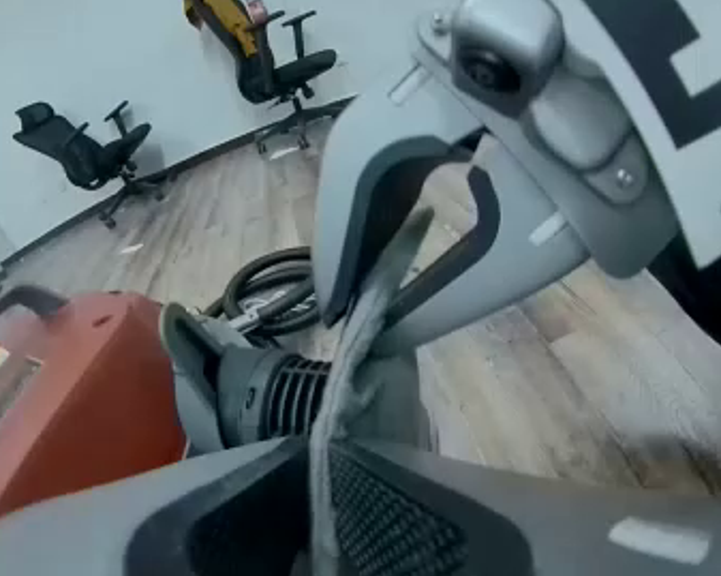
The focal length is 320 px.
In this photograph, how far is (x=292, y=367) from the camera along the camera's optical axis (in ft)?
0.480

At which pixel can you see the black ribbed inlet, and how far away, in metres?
(281, 386), 0.137 metres

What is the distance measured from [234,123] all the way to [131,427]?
2.692 meters

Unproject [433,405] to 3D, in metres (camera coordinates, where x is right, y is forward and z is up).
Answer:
(0.124, 0.529, -0.196)

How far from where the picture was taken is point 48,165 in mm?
1917

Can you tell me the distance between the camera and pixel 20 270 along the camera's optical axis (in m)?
1.913

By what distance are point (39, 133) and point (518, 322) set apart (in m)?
2.980

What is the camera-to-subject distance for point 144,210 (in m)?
1.845

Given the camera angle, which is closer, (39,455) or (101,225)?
(39,455)

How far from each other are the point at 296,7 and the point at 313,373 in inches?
106.99

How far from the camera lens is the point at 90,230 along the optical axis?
1.966 meters

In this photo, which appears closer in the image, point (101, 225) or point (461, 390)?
point (461, 390)

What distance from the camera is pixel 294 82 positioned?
5.862 feet

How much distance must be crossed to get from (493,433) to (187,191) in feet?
6.871

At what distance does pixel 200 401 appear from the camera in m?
0.128

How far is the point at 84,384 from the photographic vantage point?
0.337ft

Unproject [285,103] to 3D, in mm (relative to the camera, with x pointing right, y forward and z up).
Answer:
(-553, 2296, 1456)

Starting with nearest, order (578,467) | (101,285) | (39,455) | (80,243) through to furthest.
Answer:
(39,455) < (578,467) < (101,285) < (80,243)
